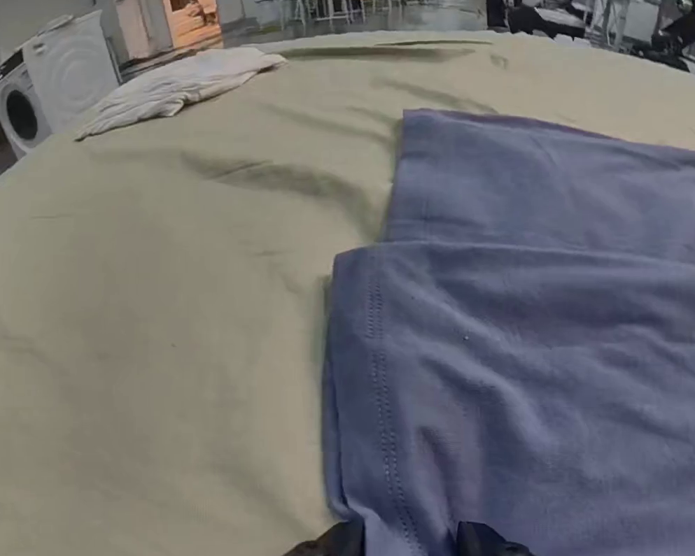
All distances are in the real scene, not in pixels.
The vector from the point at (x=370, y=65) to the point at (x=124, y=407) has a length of 46 cm.
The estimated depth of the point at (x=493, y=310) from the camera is 17 cm.
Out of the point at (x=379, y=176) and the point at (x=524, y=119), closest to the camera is the point at (x=379, y=176).
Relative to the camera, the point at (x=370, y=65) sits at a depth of 46 cm.
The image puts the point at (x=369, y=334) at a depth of 16 cm.
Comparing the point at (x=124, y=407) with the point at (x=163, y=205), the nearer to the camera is the point at (x=124, y=407).
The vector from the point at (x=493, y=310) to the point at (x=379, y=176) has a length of 11 cm.
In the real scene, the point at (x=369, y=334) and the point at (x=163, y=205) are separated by 18 cm, point to point.
